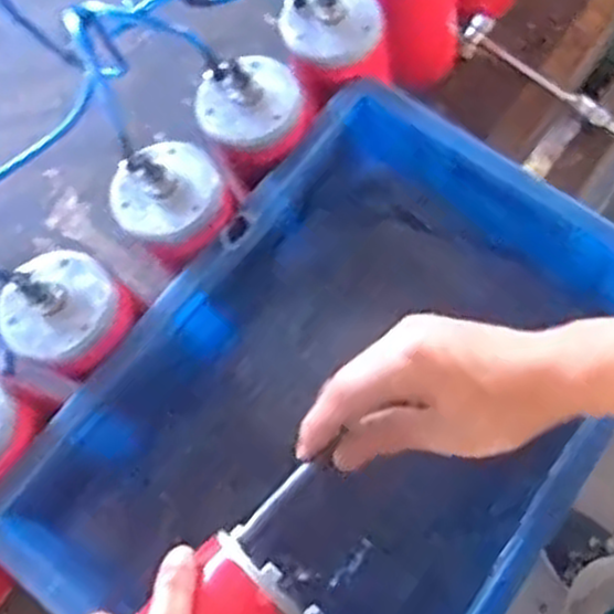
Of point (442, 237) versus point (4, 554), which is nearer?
point (4, 554)

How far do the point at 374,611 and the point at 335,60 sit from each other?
378 millimetres

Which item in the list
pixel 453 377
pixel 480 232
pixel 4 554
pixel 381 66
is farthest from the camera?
pixel 381 66

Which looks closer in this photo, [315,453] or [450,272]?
[315,453]

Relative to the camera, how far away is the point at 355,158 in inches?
25.02

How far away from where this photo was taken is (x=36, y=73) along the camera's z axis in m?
0.852

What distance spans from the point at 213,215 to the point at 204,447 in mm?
164

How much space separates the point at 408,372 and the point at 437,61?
14.71 inches

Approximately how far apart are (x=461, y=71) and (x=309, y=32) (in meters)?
0.196

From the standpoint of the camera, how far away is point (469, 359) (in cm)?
46.8

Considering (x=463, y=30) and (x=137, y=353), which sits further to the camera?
(x=463, y=30)

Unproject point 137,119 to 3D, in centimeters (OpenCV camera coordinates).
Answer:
(-15.5, -17.5, 80.6)

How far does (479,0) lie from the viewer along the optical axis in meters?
0.787

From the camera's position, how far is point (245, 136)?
0.602 m

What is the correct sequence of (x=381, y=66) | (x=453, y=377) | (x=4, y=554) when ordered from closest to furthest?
(x=453, y=377)
(x=4, y=554)
(x=381, y=66)

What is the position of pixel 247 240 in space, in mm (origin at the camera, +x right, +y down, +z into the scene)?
(-40, -48, 613)

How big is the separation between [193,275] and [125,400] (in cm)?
9.5

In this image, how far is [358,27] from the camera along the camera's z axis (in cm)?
61.1

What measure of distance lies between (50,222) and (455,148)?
1.250ft

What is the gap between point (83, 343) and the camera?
0.579 meters

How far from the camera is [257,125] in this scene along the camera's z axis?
1.971 ft

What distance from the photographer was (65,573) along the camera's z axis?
574 mm

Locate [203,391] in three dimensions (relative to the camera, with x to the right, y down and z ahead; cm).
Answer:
(-7.1, 5.7, 63.6)
